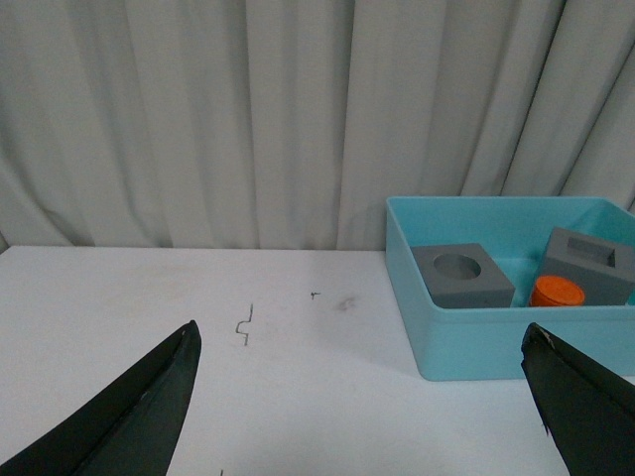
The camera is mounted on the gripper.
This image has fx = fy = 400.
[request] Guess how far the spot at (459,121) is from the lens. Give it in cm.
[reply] 50.0 centimeters
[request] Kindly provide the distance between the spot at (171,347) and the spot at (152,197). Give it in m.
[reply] 0.517 meters
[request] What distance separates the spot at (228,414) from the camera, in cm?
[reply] 36.7 centimeters
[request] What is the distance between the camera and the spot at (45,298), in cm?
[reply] 50.5 centimeters
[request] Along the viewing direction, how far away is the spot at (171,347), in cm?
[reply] 8.7 centimeters
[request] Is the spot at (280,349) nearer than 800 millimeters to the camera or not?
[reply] Yes
